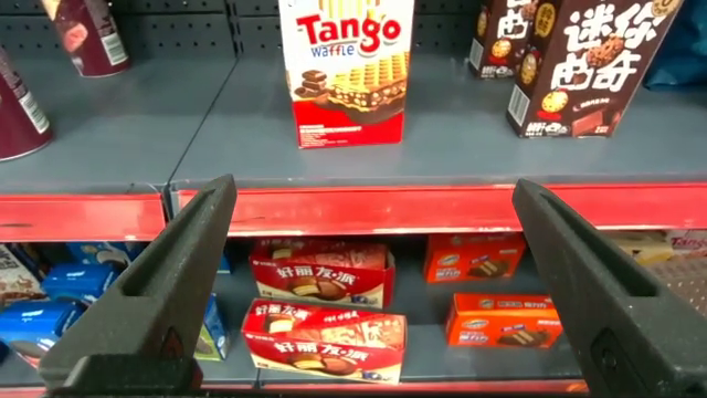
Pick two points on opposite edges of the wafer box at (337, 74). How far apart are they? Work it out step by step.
Actual span ~ 10.5 cm
Edge pixels: (286, 74), (408, 74)
Span in the image = 408 - 286 = 122 px
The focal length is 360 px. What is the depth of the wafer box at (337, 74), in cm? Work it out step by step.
Depth = focal length * actual span / span in the image = 360 * 10.5 / 122 = 31.0 cm
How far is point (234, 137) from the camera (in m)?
0.368
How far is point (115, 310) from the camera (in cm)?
7.1
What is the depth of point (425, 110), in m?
0.401
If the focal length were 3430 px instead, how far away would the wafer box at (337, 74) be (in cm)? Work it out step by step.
Depth = focal length * actual span / span in the image = 3430 * 10.5 / 122 = 295.2 cm
